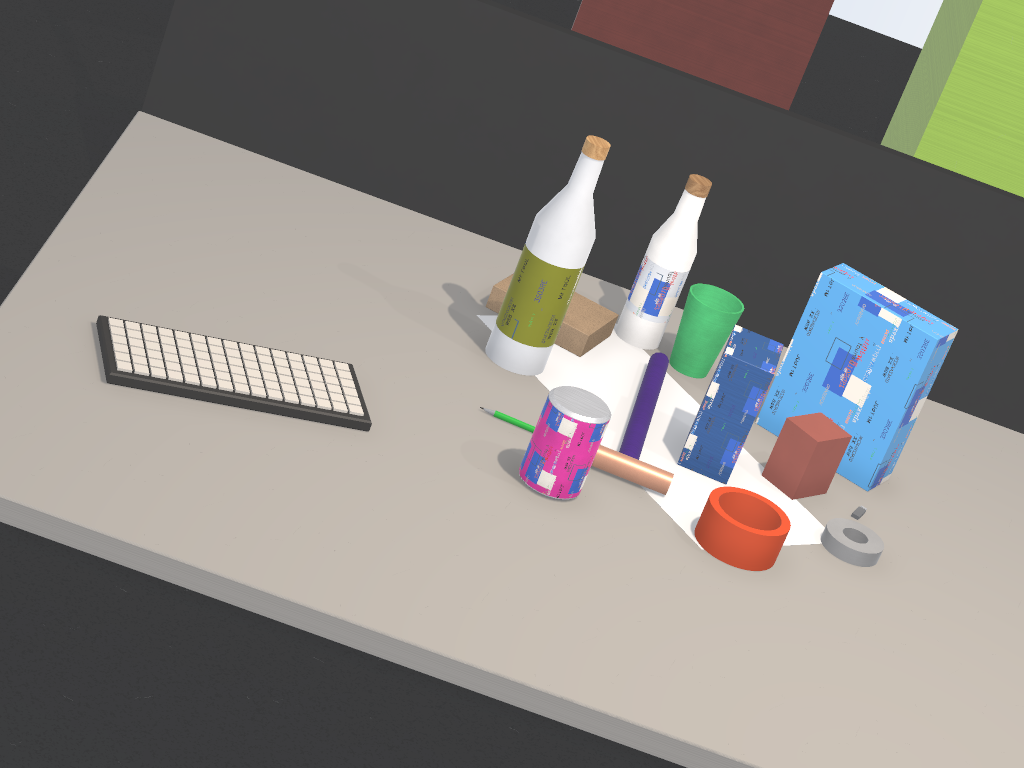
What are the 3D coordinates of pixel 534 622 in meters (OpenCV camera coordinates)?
(0.023, 0.245, 2.823)

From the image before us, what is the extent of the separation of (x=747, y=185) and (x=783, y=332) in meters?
0.221

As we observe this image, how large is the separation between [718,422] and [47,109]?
2.490m

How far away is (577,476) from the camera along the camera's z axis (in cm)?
305.8

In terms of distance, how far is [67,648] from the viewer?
380.3cm

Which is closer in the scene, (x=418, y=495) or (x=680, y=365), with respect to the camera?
(x=418, y=495)

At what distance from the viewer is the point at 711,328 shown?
343.4 cm

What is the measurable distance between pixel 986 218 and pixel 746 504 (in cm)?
74.1

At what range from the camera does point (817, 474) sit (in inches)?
128.89

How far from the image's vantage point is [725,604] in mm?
2992

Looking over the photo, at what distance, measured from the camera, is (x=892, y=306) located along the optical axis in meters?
3.304

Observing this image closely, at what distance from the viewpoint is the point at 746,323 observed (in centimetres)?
377.2

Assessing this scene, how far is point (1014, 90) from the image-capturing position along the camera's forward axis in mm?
5829

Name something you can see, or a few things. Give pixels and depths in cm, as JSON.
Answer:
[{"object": "cup", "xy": [704, 329], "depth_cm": 343.6}, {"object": "bottle", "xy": [548, 270], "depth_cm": 325.2}]

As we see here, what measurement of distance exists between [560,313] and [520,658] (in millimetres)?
649

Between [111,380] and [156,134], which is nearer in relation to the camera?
[111,380]

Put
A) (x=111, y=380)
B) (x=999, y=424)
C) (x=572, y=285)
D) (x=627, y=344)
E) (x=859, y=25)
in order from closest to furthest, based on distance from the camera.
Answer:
(x=111, y=380) < (x=572, y=285) < (x=627, y=344) < (x=999, y=424) < (x=859, y=25)

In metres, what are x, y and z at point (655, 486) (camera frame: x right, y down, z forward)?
(0.165, 0.118, 3.155)
